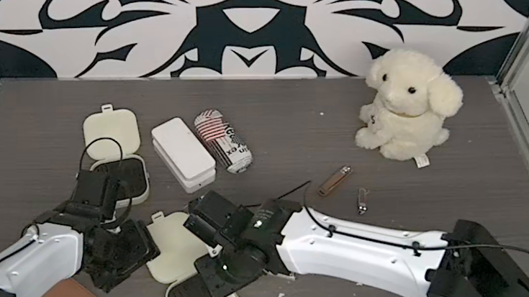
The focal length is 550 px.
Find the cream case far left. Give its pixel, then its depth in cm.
(112, 134), 111.3 cm
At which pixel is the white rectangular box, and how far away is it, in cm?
(173, 139), 106.4 cm
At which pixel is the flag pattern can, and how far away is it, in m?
(211, 126), 1.103 m
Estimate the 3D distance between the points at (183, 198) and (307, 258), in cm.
47.8
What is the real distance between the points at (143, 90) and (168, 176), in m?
0.27
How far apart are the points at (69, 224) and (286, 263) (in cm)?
26.6
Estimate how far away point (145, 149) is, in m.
1.10
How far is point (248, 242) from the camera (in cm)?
63.6
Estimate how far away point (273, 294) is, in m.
0.92
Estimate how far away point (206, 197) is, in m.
0.70
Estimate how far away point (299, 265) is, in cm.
61.4
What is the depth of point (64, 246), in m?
0.62
